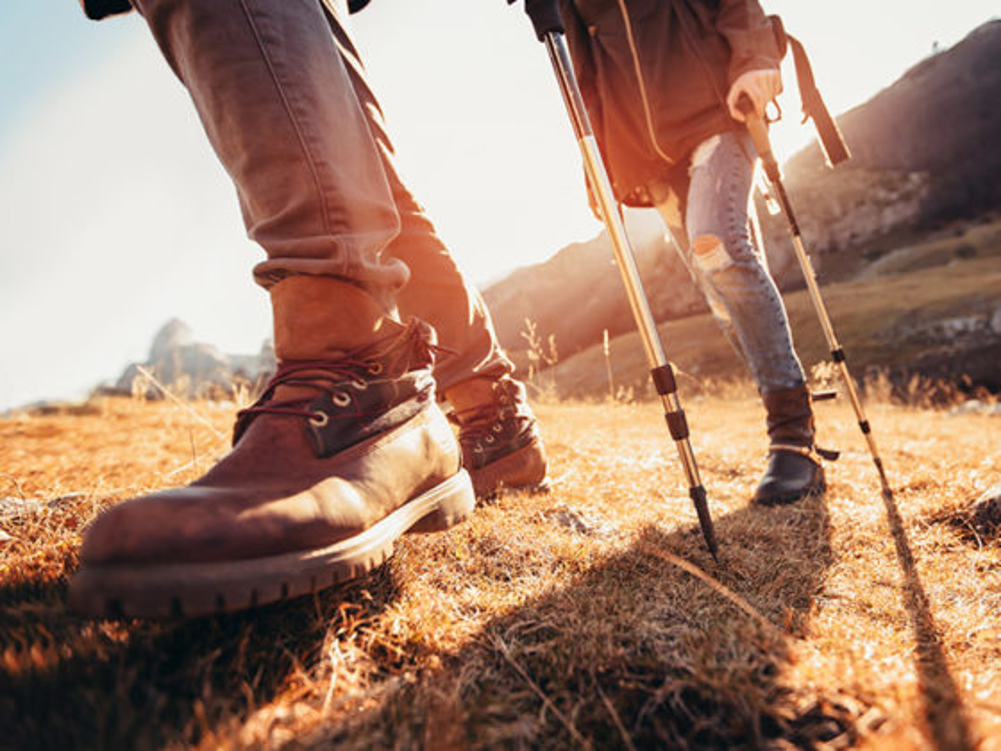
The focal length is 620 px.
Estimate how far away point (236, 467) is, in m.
0.45
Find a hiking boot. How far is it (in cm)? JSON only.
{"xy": [292, 485], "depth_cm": 45.2}
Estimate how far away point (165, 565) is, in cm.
37.5
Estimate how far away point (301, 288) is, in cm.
51.0
